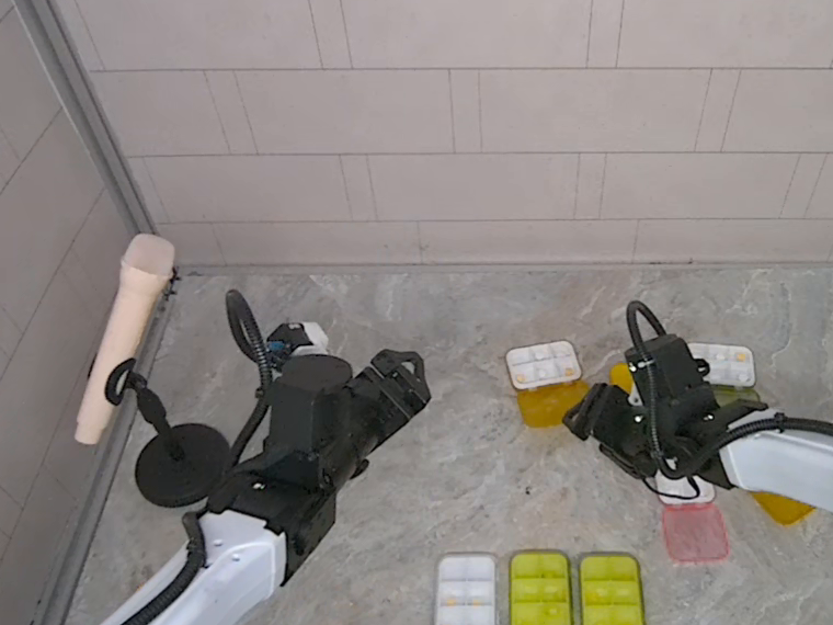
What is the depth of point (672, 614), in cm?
88.6
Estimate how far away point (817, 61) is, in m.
1.01
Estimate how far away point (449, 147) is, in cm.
110.9
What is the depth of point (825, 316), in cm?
117.1
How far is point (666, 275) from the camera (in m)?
1.23
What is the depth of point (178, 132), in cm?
108.2
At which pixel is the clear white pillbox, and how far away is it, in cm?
(465, 578), 89.8 cm
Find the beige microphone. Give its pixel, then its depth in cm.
(148, 260), 79.4 cm
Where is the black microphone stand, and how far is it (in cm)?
(179, 466), 98.7 cm
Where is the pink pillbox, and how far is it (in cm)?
(693, 532), 95.4 cm
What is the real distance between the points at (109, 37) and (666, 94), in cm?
69.3
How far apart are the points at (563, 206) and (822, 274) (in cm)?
41.3
